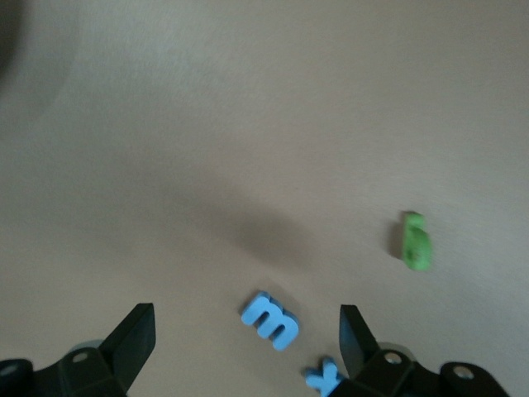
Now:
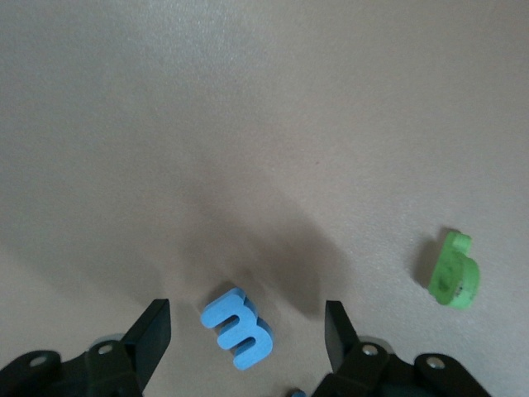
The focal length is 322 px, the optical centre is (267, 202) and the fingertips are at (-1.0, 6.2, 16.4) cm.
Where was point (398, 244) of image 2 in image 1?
[371, 231]
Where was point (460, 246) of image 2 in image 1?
[416, 223]
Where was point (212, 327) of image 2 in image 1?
[251, 324]
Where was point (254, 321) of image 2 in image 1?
[280, 312]
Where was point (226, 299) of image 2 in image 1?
[256, 302]
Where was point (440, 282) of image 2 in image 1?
[409, 253]
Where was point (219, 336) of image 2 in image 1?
[258, 329]
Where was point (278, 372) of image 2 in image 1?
[308, 346]
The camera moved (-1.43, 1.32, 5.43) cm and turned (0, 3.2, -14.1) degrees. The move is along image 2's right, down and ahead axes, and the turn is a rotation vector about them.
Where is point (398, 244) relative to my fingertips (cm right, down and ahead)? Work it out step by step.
Same point in image 1: (371, 231)
Lens distortion: small
Without the rotation = (371, 231) rotated by (0, -3.2, 14.1) degrees = (342, 252)
Parallax in x = 342 - 398 = -56 px
Pixels from centre = 342 - 267 = 75 px
Depth = (focal length · move right - pixels from centre · move ahead) / parallax = (322 · (-1.43) - 75 · 5.43) / (-56) = (-460.46 - 407.25) / (-56) = -867.71 / (-56) = 15.5 cm
Right of the camera = (x - centre x) · depth / focal length = (398 - 267) · 15.5 / 322 = 6.3 cm
Down from the camera = (y - centre y) · depth / focal length = (244 - 202) · 15.5 / 322 = 2.0 cm
Offset = (right, down, depth) - fingertips = (6.3, 2.0, 15.5) - (-1.0, 6.2, 16.4) = (7.3, -4.2, -0.9) cm
Between the fingers? no
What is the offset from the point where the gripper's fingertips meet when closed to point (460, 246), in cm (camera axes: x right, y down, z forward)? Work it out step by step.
Same point in image 1: (416, 223)
Lens distortion: small
Without the rotation = (416, 223) rotated by (0, -3.2, 14.1) degrees = (386, 255)
Parallax in x = 386 - 460 = -74 px
Pixels from centre = 386 - 267 = 119 px
Depth = (focal length · move right - pixels from centre · move ahead) / parallax = (322 · (-1.43) - 119 · 5.43) / (-74) = (-460.46 - 646.17) / (-74) = -1106.63 / (-74) = 15.0 cm
Right of the camera = (x - centre x) · depth / focal length = (460 - 267) · 15.0 / 322 = 9.0 cm
Down from the camera = (y - centre y) · depth / focal length = (246 - 202) · 15.0 / 322 = 2.0 cm
Offset = (right, down, depth) - fingertips = (9.0, 2.0, 15.0) - (-1.0, 6.2, 16.4) = (10.0, -4.2, -1.4) cm
Between the fingers? no
